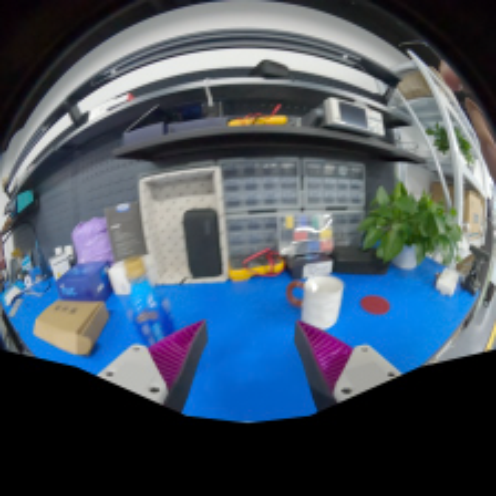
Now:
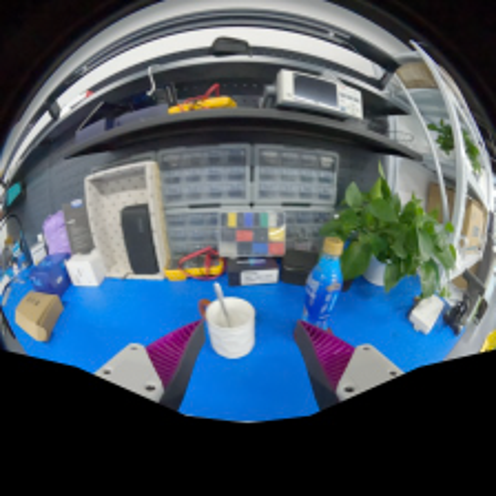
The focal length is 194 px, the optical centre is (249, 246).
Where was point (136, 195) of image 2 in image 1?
[195, 201]
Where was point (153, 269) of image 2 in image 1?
[217, 271]
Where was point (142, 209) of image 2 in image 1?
[209, 212]
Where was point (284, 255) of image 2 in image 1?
[333, 250]
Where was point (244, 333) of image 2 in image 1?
[338, 299]
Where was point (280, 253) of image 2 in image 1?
[329, 249]
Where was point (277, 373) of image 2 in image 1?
[362, 333]
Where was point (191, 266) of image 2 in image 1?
[255, 265]
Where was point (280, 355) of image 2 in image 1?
[357, 321]
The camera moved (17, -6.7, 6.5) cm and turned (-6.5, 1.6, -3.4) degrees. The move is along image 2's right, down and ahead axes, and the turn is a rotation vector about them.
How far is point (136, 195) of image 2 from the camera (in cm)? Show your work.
In image 1: (195, 201)
Lens distortion: too large to triangulate
Depth by eye ≈ 51.0 cm
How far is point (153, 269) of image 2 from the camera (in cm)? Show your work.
In image 1: (217, 271)
Lens distortion: too large to triangulate
Depth by eye ≈ 54.4 cm
